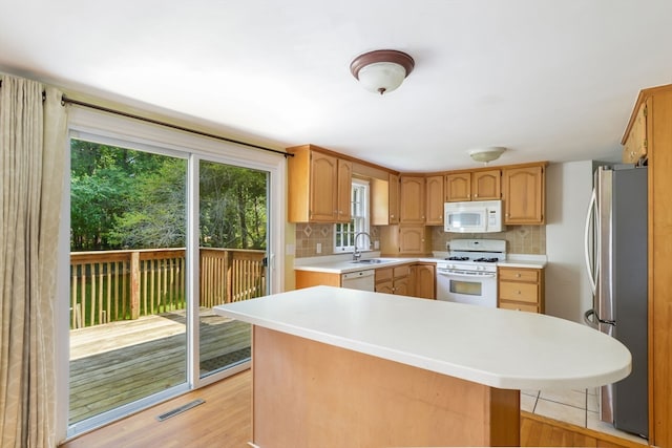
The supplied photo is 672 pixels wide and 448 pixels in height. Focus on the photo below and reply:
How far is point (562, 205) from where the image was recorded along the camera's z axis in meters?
4.45

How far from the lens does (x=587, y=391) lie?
2838 mm

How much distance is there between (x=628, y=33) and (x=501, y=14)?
2.01 ft

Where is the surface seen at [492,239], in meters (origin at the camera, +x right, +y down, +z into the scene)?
(2.26, 0.23, 4.99)

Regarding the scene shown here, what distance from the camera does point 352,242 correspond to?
4820 millimetres

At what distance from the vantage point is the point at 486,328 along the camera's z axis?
142 centimetres

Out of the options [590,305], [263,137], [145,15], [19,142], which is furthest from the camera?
[590,305]

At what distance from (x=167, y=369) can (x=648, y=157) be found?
3.72 m

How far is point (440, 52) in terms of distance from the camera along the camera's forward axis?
1.65m

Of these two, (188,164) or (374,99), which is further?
(188,164)

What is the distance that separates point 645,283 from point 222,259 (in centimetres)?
305

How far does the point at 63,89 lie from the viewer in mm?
2057

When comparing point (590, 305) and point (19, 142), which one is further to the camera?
point (590, 305)

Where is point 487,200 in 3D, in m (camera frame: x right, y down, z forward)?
(2.06, -0.31, 4.70)

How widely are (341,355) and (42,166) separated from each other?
1.91 meters

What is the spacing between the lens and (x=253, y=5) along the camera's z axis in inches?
51.6

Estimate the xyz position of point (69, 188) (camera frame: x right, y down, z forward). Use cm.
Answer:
(-166, -22, 216)

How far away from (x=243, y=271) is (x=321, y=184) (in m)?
1.19

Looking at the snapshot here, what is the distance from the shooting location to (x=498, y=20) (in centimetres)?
139

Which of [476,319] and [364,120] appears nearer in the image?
[476,319]

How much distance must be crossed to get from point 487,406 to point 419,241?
13.7 feet

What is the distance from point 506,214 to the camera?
15.1 ft

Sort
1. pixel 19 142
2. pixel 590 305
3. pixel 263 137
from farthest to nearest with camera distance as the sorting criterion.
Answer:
pixel 590 305
pixel 263 137
pixel 19 142
